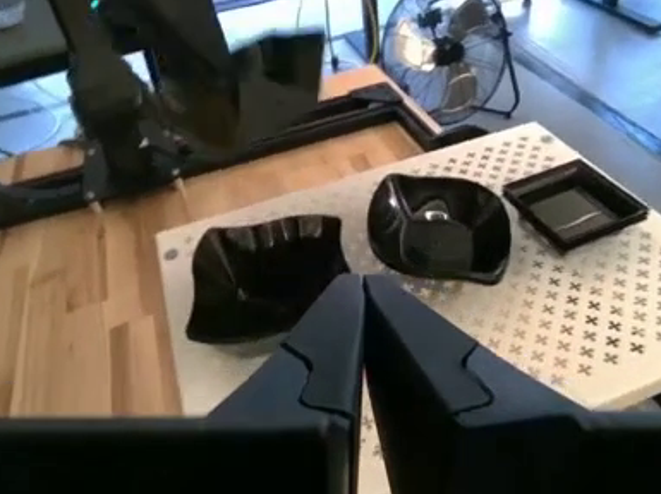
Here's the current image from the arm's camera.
1. What distance separates the black dish seen at (x=438, y=222) from the camera, in cm? Answer in JSON.
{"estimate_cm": 35.0}
2. will need to grip the black dish seen at (x=438, y=222), how wide is it
Measure in cm. Answer in JSON.
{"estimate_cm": 8.7}
3. Along the viewing direction, how far away is the small square black plate seen at (x=572, y=204), in cm? Answer in JSON.
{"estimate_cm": 36.4}
